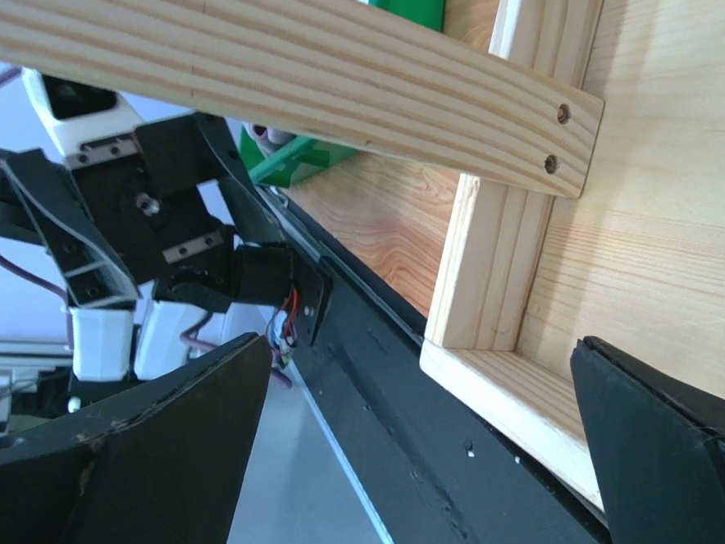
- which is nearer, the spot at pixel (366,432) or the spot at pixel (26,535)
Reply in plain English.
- Between the spot at pixel (366,432) and the spot at pixel (26,535), the lens is nearest to the spot at pixel (26,535).
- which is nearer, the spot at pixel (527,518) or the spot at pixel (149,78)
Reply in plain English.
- Between the spot at pixel (527,518) and the spot at pixel (149,78), the lens is nearest to the spot at pixel (149,78).
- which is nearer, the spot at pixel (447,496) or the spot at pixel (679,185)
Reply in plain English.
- Between the spot at pixel (447,496) and the spot at pixel (679,185), the lens is nearest to the spot at pixel (679,185).
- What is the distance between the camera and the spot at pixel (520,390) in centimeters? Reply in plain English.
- The z-distance from the camera to the spot at pixel (520,390) is 20.6 centimeters.
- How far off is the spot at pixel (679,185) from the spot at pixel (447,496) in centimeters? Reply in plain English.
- The Euclidean distance from the spot at pixel (447,496) to the spot at pixel (679,185) measures 21.4 centimeters.
